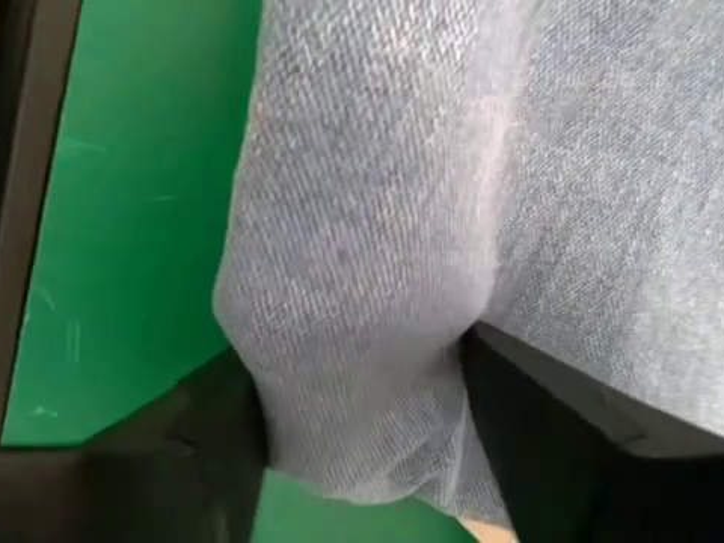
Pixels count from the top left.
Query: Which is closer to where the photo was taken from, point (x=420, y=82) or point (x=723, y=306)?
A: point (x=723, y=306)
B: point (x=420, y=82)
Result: B
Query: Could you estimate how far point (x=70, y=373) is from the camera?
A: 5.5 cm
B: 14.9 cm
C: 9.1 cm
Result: C
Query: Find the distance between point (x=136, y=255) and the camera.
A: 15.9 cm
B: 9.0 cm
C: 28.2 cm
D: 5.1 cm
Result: B
